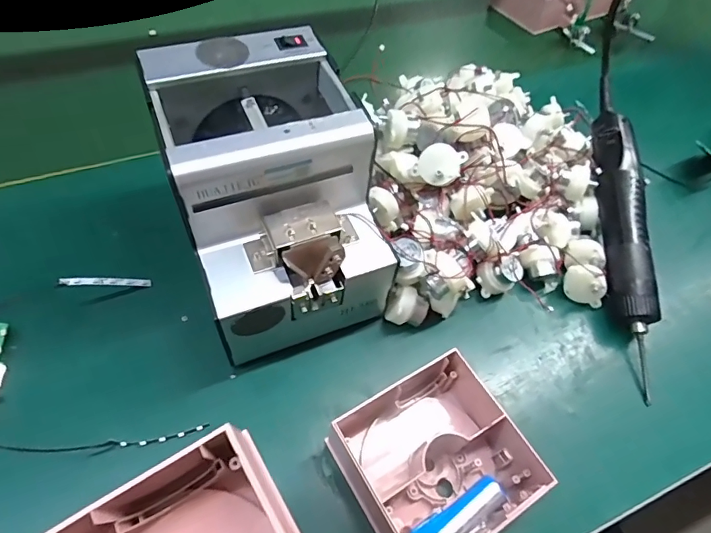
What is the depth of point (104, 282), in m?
0.351
